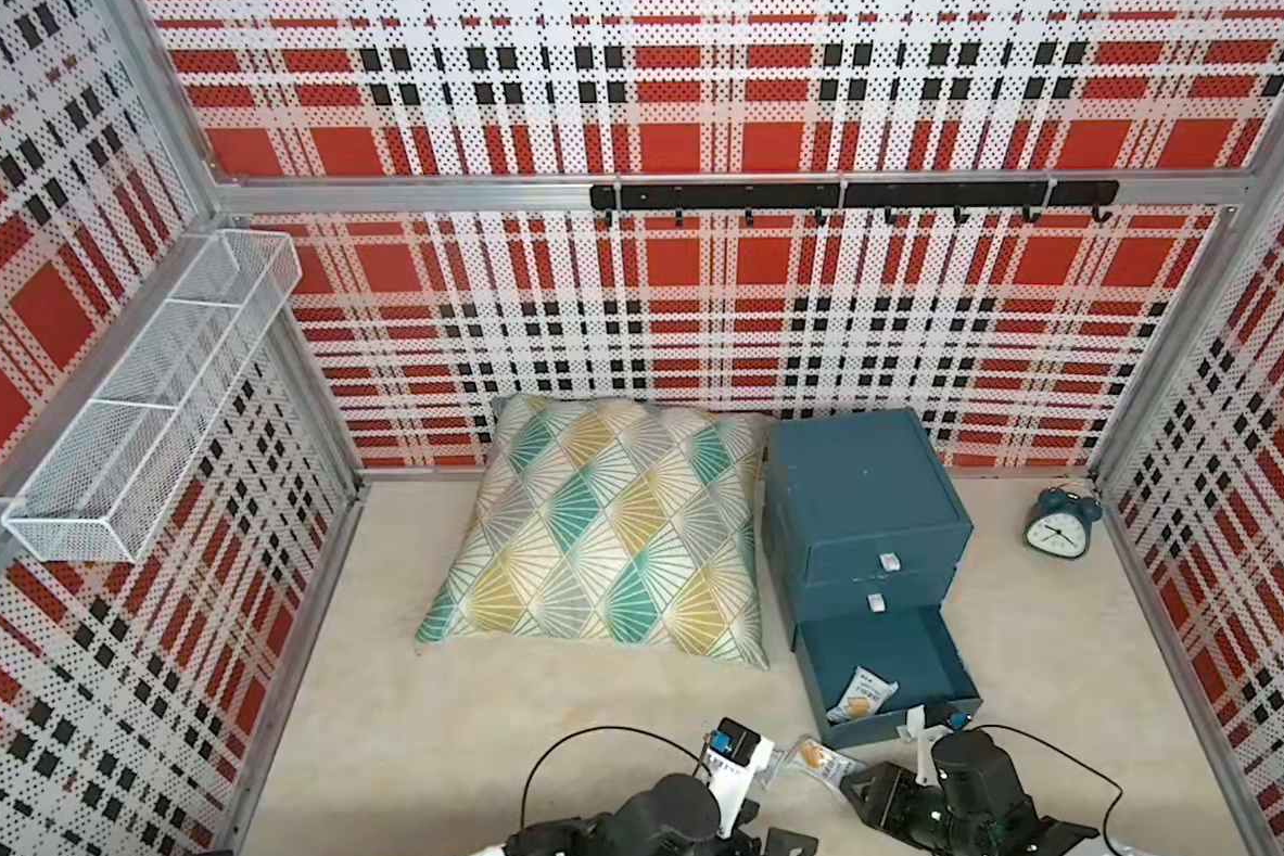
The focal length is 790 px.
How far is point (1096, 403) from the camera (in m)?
1.195
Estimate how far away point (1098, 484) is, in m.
1.261
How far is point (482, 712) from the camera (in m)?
0.979
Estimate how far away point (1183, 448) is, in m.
1.095
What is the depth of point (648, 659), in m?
1.036
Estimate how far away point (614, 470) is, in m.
1.009
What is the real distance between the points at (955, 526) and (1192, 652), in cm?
46.0
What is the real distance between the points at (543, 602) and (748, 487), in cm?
33.0
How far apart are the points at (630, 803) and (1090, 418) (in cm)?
98.3
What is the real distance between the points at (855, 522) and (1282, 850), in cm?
62.6
